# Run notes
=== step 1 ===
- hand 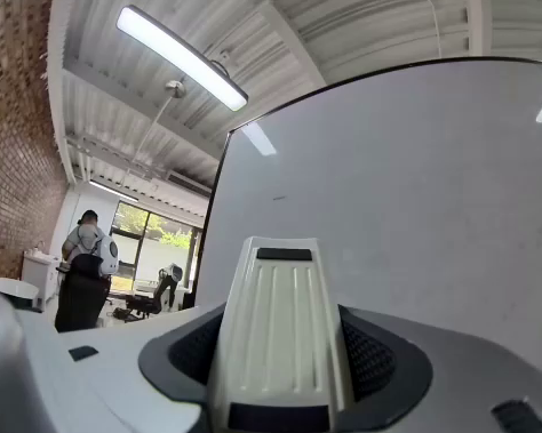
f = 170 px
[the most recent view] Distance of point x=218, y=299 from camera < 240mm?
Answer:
no
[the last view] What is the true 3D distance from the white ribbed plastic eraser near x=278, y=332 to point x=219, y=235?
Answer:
Somewhere around 374mm.
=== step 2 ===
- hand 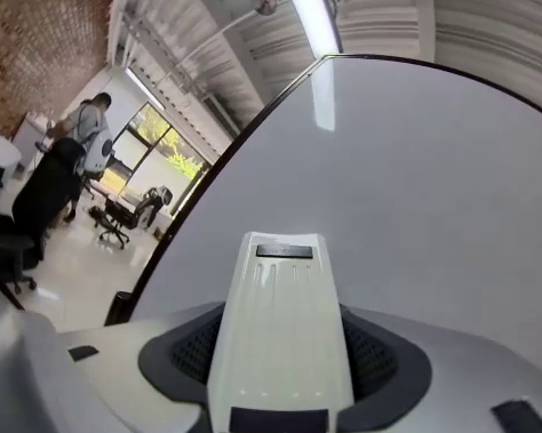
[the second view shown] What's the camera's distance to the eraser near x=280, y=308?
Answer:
Approximately 85mm.
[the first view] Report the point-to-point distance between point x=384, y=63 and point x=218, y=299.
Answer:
1874mm
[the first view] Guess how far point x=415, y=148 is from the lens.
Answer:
220mm from the camera.
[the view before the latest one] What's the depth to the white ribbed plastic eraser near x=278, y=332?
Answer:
71mm.
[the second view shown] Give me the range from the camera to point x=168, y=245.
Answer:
Looks like 192mm.
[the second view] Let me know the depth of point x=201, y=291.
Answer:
It's roughly 149mm from the lens.
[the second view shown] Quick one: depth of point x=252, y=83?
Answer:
1690mm or so.
